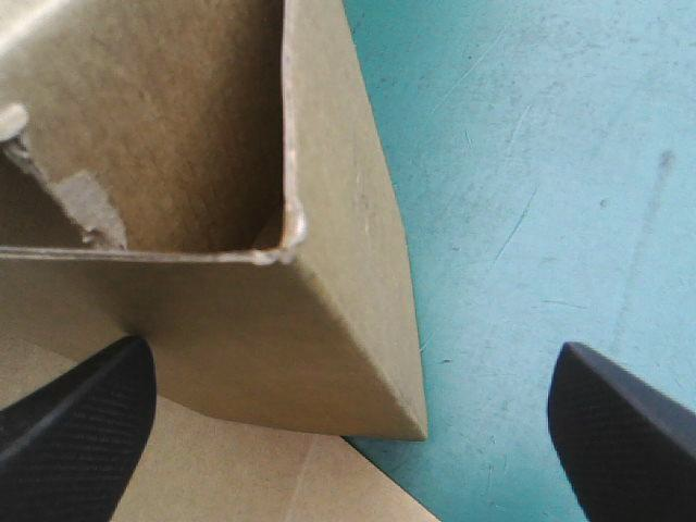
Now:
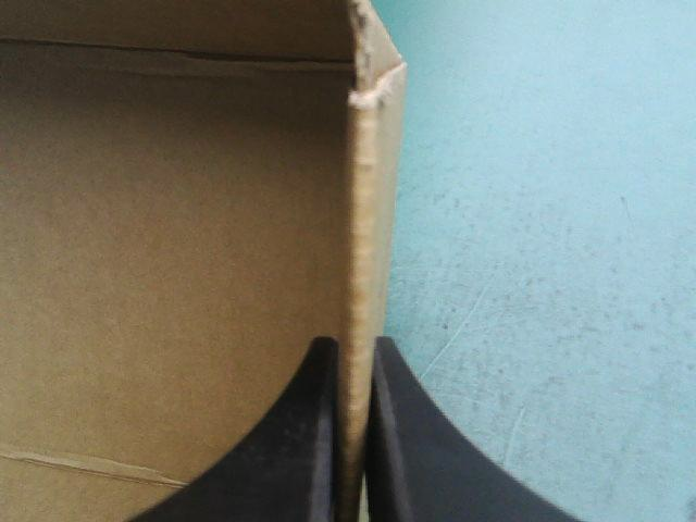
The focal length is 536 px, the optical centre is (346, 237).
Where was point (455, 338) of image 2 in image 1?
[478, 64]
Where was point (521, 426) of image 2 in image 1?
[528, 116]
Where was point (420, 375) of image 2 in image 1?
[448, 91]
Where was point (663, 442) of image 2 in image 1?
[649, 115]
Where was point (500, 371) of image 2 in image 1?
[515, 82]
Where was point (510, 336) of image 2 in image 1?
[525, 57]
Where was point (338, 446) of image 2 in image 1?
on the gripper
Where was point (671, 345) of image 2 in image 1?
[665, 49]
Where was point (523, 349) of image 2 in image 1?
[535, 65]
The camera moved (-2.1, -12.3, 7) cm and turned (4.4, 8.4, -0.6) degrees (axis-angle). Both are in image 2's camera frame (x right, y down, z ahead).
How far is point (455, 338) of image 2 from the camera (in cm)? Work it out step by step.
In image 1: (478, 64)
Lens distortion: small
Without the rotation = (478, 64) rotated by (-4.4, -8.4, 0.6) degrees = (397, 113)
Parallax in y = 113 - 338 = -225 px
Pixels from centre = 113 - 237 = -124 px
Depth = (focal length × move down - pixels from centre × move ahead) / parallax = (536 × (-12.3) - (-124) × 7) / (-225) = (-6592.8 - (-868)) / (-225) = -5724.8 / (-225) = 25.4 cm
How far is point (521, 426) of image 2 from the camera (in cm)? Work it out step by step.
In image 1: (528, 116)
Lens distortion: small
Without the rotation = (528, 116) rotated by (-4.4, -8.4, 0.6) degrees = (443, 164)
Parallax in y = 164 - 426 = -262 px
Pixels from centre = 164 - 237 = -73 px
Depth = (focal length × move down - pixels from centre × move ahead) / parallax = (536 × (-12.3) - (-73) × 7) / (-262) = (-6592.8 - (-511)) / (-262) = -6081.8 / (-262) = 23.2 cm
